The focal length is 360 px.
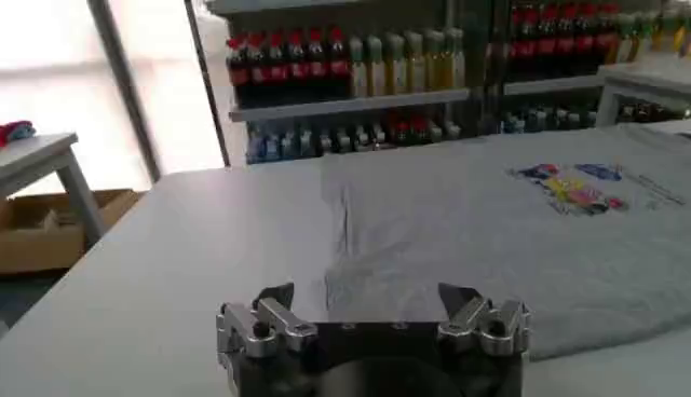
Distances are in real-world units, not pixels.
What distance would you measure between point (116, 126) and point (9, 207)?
0.764 m

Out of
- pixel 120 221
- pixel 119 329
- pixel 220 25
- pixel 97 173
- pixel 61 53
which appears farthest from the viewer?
pixel 97 173

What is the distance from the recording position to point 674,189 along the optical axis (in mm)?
422

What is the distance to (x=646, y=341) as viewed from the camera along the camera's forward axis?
0.796 feet

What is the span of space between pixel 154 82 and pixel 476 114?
1.609 metres

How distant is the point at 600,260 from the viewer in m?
0.319

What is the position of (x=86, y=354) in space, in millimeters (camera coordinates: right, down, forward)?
(-199, 116, 271)

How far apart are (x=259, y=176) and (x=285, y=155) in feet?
2.716

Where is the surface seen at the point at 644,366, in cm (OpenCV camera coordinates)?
(19.0, 10.4, 22.6)

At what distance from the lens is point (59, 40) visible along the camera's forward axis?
174.9cm

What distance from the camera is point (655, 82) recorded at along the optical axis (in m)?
0.962

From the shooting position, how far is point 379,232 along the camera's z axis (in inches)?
15.33

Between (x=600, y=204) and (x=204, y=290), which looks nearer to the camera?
(x=204, y=290)

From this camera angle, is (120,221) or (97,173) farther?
(97,173)

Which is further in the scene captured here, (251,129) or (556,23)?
(251,129)

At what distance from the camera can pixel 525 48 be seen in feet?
4.183

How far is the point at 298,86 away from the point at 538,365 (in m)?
1.225

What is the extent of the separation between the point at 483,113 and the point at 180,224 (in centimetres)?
113.1

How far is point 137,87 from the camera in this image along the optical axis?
1.858 metres

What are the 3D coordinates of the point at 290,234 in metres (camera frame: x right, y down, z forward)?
(-0.063, 0.035, 0.401)

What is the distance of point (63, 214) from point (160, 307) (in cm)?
228.4

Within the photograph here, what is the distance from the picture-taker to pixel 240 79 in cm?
125.9

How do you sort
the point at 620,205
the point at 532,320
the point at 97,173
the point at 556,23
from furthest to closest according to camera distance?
the point at 97,173, the point at 556,23, the point at 620,205, the point at 532,320
